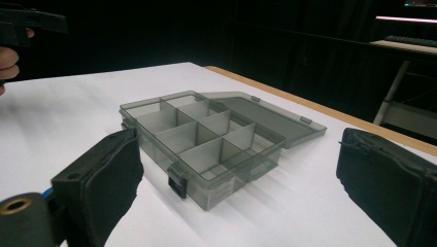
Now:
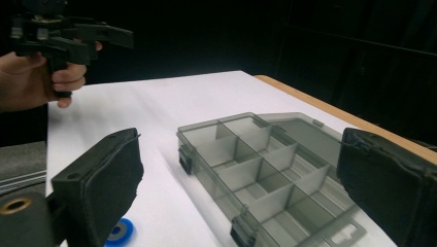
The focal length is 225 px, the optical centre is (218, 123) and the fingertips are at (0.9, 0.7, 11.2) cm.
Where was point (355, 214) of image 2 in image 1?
[270, 155]
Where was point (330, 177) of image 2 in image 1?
[259, 135]
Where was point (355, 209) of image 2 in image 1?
[269, 150]
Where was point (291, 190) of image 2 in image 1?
[221, 144]
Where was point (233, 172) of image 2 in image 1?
[171, 135]
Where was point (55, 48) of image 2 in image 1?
out of view
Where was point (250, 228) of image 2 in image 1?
[181, 171]
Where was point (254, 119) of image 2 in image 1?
[195, 97]
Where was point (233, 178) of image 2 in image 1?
[172, 142]
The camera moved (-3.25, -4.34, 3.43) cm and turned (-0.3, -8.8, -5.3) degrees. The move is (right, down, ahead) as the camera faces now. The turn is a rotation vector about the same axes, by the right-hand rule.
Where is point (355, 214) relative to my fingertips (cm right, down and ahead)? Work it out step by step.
Same point in image 1: (270, 155)
Lens distortion: small
Corrected for the turn = (270, 155) rotated by (0.3, 8.8, 5.3) degrees = (305, 162)
Shift in y = 162 - 214 = -52 px
Pixels from centre = 162 - 123 = 39 px
Depth = (focal length * move down - pixels from centre * move ahead) / shift = (225 * (-4.34) - 39 * 3.43) / (-52) = (-976.5 - 133.77) / (-52) = -1110.27 / (-52) = 21.4 cm
Right of the camera: about 13.2 cm
Down from the camera: about 8.8 cm
Offset = (right, down, depth) - fingertips = (13.2, 8.8, 21.4) - (0.9, 0.7, 11.2) = (12.3, 8.1, 10.2) cm
Would closing now pinch that exact spot? no
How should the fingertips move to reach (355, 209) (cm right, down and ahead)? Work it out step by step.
Same point in image 1: (269, 150)
Lens distortion: small
Corrected for the turn = (269, 150) rotated by (0.3, 8.8, 5.3) degrees = (304, 157)
Shift in y = 157 - 209 = -52 px
Pixels from centre = 157 - 123 = 34 px
Depth = (focal length * move down - pixels from centre * move ahead) / shift = (225 * (-4.34) - 34 * 3.43) / (-52) = (-976.5 - 116.62) / (-52) = -1093.12 / (-52) = 21.0 cm
Right of the camera = (x - centre x) * depth / focal length = (355 - 218) * 21.0 / 225 = 12.8 cm
Down from the camera = (y - centre y) * depth / focal length = (209 - 123) * 21.0 / 225 = 8.0 cm
Offset = (right, down, depth) - fingertips = (12.8, 8.0, 21.0) - (0.9, 0.7, 11.2) = (11.9, 7.3, 9.8) cm
Would closing now pinch that exact spot? no
